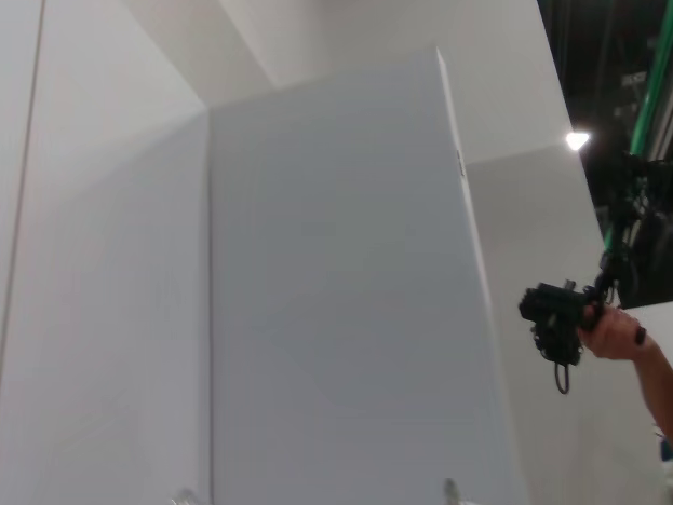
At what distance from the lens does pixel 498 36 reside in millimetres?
2744

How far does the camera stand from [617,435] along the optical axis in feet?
6.834

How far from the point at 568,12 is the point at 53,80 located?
18.152 feet

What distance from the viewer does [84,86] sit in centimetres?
74.1

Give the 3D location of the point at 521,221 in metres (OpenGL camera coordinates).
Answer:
(0.681, 0.114, -2.446)

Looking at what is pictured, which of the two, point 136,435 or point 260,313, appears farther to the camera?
point 260,313

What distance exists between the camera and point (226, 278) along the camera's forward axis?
943 mm

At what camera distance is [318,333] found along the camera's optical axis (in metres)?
0.883

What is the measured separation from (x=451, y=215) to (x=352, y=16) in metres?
2.196

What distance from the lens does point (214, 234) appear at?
3.185 ft

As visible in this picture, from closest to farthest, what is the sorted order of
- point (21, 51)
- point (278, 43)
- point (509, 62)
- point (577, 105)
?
point (21, 51), point (278, 43), point (509, 62), point (577, 105)

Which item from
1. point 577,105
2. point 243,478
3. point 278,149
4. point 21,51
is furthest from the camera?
point 577,105

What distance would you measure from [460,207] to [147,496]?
535 millimetres

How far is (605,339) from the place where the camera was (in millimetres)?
980

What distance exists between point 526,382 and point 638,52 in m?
4.553

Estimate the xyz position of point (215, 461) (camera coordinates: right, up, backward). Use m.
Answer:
(-0.156, -0.270, -0.850)

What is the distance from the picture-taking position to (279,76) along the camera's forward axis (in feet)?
5.681

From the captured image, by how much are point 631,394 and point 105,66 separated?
6.306 ft

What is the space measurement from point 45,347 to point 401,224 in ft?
1.612

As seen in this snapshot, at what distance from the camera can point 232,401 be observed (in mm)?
875

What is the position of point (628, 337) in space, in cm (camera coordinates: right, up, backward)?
(42.7, -12.5, -97.7)

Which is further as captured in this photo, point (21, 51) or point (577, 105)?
point (577, 105)
